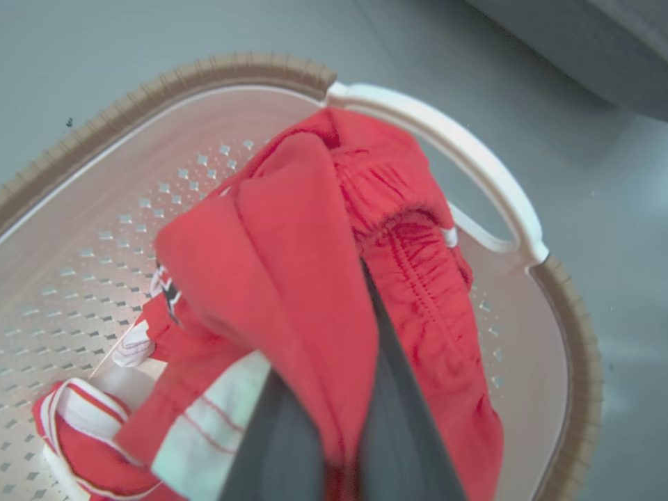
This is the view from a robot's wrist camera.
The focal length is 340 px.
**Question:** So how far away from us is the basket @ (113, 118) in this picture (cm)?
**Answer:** 14.5 cm.

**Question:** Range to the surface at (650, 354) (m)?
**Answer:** The surface at (650, 354) sits about 0.296 m away.

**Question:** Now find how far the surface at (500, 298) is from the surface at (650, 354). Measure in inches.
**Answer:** 10.5 in or so.

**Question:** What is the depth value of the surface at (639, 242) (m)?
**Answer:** The surface at (639, 242) sits about 0.314 m away.

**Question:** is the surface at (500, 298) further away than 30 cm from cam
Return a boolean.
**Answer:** False

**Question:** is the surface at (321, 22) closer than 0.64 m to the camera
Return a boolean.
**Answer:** True

